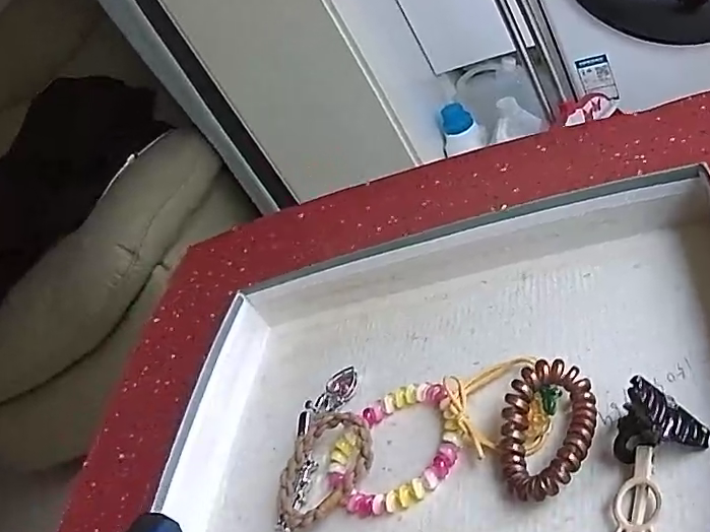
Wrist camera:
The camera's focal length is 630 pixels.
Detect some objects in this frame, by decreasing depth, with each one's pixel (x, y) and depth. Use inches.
- pink yellow beaded bracelet: [359, 503]; 10.8 in
- brown spiral hair tie: [537, 383]; 10.1 in

